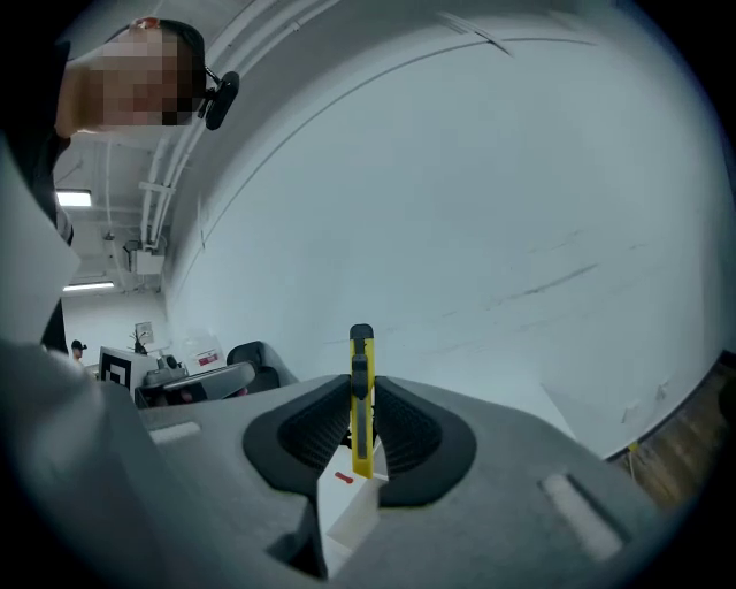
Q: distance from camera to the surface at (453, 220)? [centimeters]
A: 46.6
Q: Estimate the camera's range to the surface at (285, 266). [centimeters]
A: 77.8
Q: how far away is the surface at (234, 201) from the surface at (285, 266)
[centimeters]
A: 83.1
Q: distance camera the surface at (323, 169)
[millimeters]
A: 653
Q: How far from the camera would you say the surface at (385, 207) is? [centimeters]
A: 55.4
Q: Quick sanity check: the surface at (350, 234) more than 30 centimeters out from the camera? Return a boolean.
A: true
